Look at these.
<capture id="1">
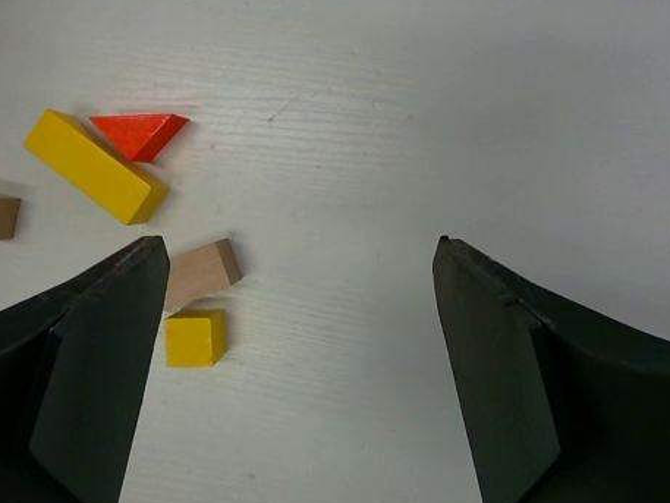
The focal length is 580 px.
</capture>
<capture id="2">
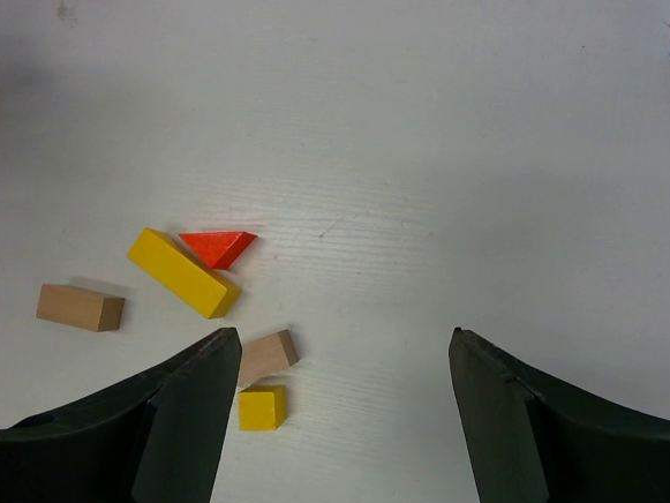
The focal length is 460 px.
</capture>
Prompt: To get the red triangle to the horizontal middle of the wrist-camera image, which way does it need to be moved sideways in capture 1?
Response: Right

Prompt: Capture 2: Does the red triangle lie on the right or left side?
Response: Left

